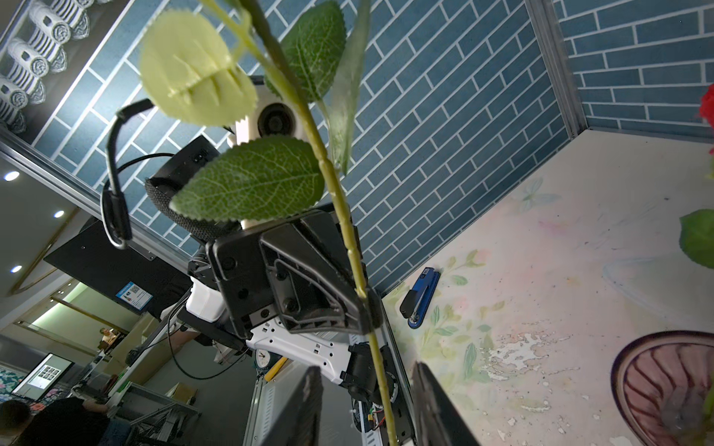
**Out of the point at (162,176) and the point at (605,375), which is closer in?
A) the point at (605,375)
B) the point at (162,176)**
B

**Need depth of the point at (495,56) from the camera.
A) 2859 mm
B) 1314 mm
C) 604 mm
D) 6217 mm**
C

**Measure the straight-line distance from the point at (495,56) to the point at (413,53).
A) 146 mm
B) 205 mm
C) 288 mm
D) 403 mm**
B

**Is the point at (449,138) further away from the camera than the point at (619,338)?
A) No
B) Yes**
B

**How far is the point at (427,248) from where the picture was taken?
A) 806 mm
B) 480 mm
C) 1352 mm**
A

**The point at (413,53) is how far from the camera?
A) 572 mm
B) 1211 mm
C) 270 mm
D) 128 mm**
A

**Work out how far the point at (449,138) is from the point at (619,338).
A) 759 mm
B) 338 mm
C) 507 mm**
C

